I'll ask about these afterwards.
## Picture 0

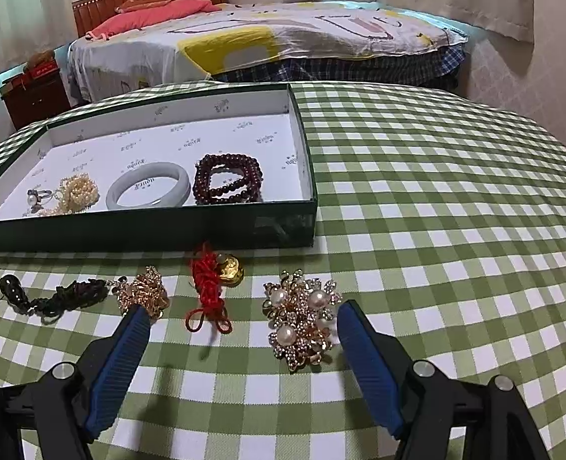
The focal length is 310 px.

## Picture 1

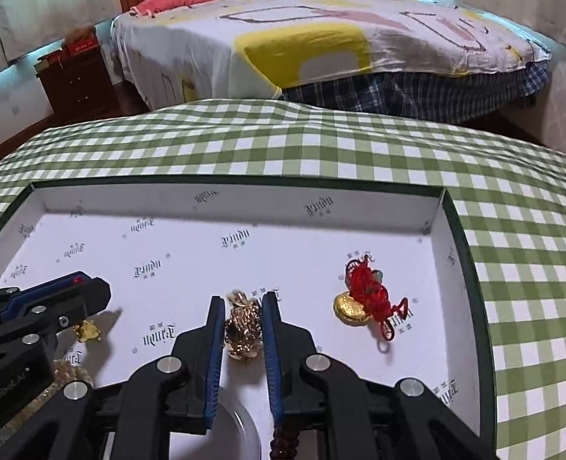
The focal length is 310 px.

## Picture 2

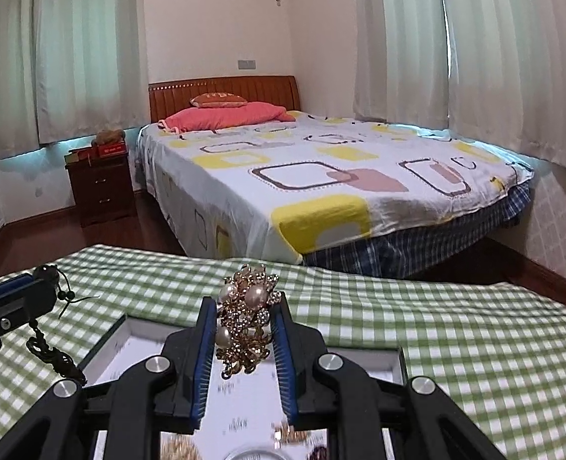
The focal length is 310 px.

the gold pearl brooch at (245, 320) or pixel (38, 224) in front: the gold pearl brooch at (245, 320)
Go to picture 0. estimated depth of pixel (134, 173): 24cm
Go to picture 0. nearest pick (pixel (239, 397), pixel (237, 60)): pixel (239, 397)
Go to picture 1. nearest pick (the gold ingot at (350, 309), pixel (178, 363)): pixel (178, 363)
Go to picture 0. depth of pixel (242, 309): 15cm
